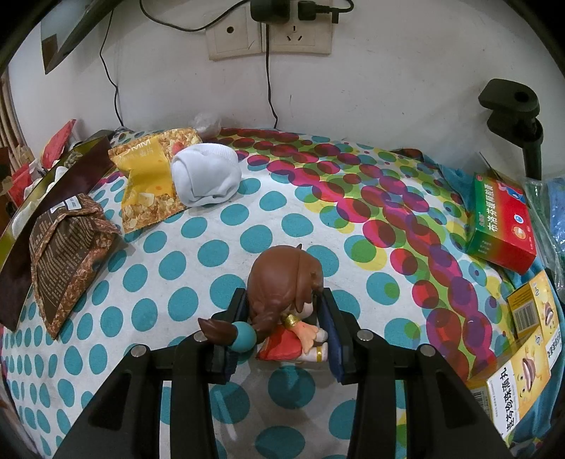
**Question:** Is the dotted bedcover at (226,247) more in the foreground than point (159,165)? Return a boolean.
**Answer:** True

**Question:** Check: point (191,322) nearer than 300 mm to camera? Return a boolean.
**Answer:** True

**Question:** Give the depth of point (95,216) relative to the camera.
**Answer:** Point (95,216) lies at roughly 14 cm from the camera.

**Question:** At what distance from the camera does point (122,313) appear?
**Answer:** Point (122,313) is at a depth of 12 cm.

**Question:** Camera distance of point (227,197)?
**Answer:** Point (227,197) appears at a camera distance of 19 cm.

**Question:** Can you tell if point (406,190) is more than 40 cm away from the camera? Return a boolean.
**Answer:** False

